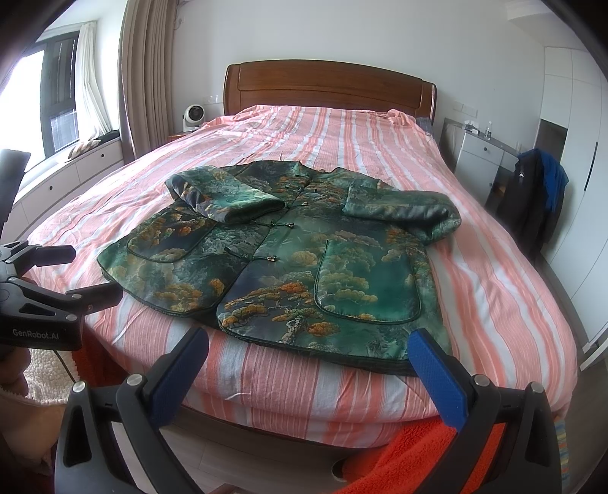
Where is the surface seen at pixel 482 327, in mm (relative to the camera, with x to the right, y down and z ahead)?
(280, 107, 286)

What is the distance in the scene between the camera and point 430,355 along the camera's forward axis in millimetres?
86

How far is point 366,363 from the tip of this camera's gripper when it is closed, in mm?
125

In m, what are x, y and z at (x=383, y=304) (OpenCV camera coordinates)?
(0.094, 0.054, 0.274)

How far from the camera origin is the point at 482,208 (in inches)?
25.91

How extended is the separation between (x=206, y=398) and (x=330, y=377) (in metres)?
0.188

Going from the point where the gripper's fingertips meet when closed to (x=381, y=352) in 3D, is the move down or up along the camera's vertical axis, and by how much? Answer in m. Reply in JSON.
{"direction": "down", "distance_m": 0.057}

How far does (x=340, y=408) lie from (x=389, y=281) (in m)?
0.177

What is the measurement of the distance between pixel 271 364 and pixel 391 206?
14.04 inches

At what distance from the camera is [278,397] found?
0.230 m

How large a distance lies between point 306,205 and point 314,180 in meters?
0.134

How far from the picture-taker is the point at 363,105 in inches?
63.70

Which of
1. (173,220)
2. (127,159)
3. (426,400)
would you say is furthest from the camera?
(127,159)

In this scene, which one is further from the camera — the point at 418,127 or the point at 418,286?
the point at 418,127

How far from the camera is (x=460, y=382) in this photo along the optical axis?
6.3cm

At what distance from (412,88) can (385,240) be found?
1.987 metres

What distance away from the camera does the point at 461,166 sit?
4.852 ft

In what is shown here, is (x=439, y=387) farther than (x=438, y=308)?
No

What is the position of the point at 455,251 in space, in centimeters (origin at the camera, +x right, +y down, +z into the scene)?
(32.7, -2.0, 44.3)

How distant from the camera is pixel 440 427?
0.649 feet

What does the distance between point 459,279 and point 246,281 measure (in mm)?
366

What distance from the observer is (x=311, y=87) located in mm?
1618

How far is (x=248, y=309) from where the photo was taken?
0.254 meters

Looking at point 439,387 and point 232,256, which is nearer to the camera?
point 439,387

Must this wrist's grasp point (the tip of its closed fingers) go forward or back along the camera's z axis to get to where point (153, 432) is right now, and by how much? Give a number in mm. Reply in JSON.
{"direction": "back", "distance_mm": 88}

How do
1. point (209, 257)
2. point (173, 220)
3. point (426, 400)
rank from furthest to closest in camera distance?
point (173, 220), point (209, 257), point (426, 400)

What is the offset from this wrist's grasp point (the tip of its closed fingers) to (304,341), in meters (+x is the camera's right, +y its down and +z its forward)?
(-0.004, 0.045, 0.098)
